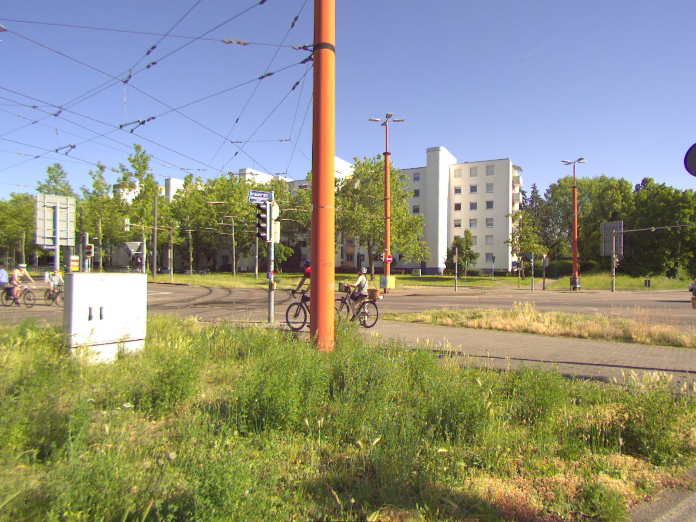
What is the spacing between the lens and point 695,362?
21.9ft

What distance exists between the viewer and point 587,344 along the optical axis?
8726 mm

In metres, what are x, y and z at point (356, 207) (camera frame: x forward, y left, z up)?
(51.85, -0.98, 6.27)

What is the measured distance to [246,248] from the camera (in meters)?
75.0

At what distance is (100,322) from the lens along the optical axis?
677 cm

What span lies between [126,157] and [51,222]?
16862mm

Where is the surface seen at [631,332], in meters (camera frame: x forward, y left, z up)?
(9.68, -6.40, -1.54)

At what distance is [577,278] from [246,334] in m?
54.2

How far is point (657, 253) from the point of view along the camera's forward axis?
56.7 m

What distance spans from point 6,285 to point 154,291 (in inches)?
395

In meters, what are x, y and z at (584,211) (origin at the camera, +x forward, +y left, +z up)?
(77.33, -42.64, 8.62)

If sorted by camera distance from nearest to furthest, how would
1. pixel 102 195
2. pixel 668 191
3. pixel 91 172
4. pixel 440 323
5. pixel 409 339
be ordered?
1. pixel 409 339
2. pixel 440 323
3. pixel 102 195
4. pixel 91 172
5. pixel 668 191

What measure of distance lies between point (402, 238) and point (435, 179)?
70.6 ft

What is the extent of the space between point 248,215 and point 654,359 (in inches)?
2172

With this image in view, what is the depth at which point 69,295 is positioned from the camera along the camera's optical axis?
6.39 m

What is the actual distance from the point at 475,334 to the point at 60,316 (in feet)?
26.6

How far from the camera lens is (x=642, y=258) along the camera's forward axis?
57758mm

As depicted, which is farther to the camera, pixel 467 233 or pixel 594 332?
pixel 467 233

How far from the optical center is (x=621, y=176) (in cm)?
7634

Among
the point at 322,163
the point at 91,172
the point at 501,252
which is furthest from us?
the point at 501,252

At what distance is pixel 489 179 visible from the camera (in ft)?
233

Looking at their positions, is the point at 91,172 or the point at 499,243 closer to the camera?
the point at 91,172

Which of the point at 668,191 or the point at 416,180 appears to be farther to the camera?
the point at 416,180
